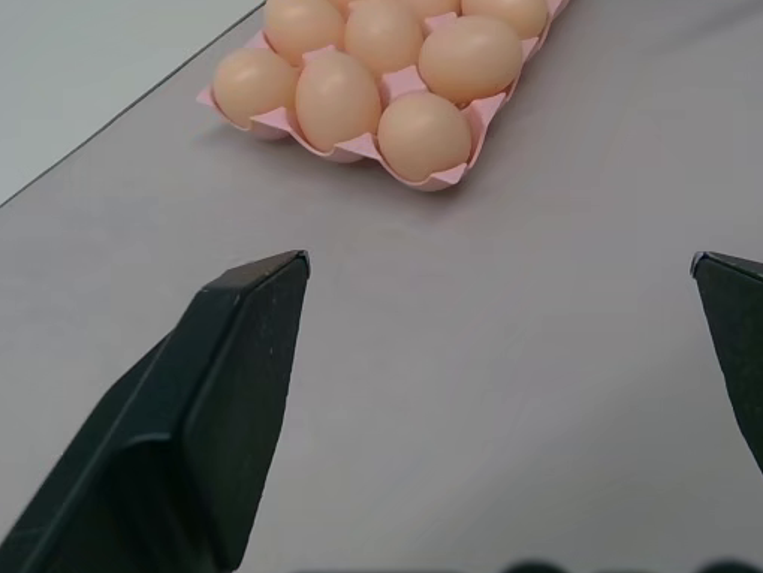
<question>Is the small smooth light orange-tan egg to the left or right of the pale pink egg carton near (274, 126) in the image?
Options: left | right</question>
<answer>right</answer>
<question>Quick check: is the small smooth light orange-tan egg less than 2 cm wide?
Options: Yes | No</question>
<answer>No</answer>
